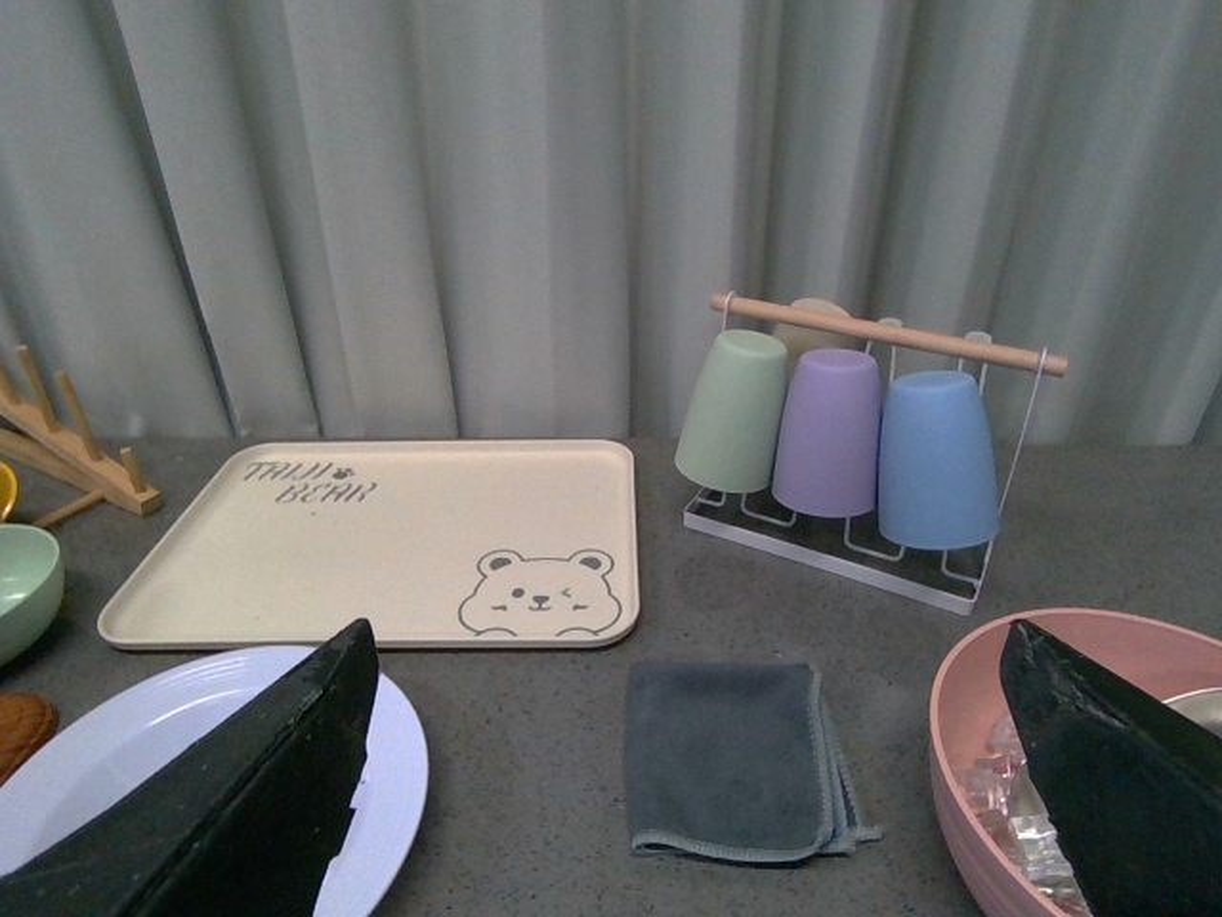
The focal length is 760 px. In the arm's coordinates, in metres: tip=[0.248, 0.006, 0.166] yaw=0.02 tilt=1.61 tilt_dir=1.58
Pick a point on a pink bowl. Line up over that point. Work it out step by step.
Pink bowl: pixel (1169, 660)
Going straight down, the gripper lands: below the picture
Offset right in the picture ≈ 0.275 m
Offset up in the picture ≈ 0.221 m
Picture right, in the arm's axes = (cos(yaw), sin(yaw)) = (cos(0.02), sin(0.02)) = (1.000, 0.020)
Picture up, in the arm's axes = (-sin(yaw), cos(yaw)) = (-0.020, 1.000)
Move = offset right × picture right + offset up × picture up = 0.275 × (1.000, 0.020) + 0.221 × (-0.020, 1.000) = (0.271, 0.227) m
Goal = tip + move = (0.248, 0.006) + (0.271, 0.227) = (0.519, 0.233) m
Length of the move = √(0.271² + 0.227²) = 0.354 m
Lined up already (within 0.02 m)? 0.354 ≥ 0.02, so no
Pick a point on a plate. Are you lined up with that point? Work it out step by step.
Plate: pixel (121, 744)
Going straight down, the gripper lands: below the picture
Offset right in the picture ≈ -0.287 m
Offset up in the picture ≈ 0.220 m
Picture right, in the arm's axes = (cos(yaw), sin(yaw)) = (cos(0.02), sin(0.02)) = (1.000, 0.020)
Picture up, in the arm's axes = (-sin(yaw), cos(yaw)) = (-0.020, 1.000)
Move = offset right × picture right + offset up × picture up = -0.287 × (1.000, 0.020) + 0.220 × (-0.020, 1.000) = (-0.291, 0.214) m
Goal = tip + move = (0.248, 0.006) + (-0.291, 0.214) = (-0.043, 0.220) m
Length of the move = √((-0.291)² + 0.214²) = 0.361 m
Lined up (within 0.02 m)? 0.361 ≥ 0.02, so no
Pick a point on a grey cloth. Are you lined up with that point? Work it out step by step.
Grey cloth: pixel (736, 772)
Going straight down, the gripper lands: below the picture
Offset right in the picture ≈ 0.053 m
Offset up in the picture ≈ 0.216 m
Picture right, in the arm's axes = (cos(yaw), sin(yaw)) = (cos(0.02), sin(0.02)) = (1.000, 0.020)
Picture up, in the arm's axes = (-sin(yaw), cos(yaw)) = (-0.020, 1.000)
Move = offset right × picture right + offset up × picture up = 0.053 × (1.000, 0.020) + 0.216 × (-0.020, 1.000) = (0.049, 0.217) m
Goal = tip + move = (0.248, 0.006) + (0.049, 0.217) = (0.297, 0.223) m
Length of the move = √(0.049² + 0.217²) = 0.222 m
Lined up (within 0.02 m)? 0.222 ≥ 0.02, so no
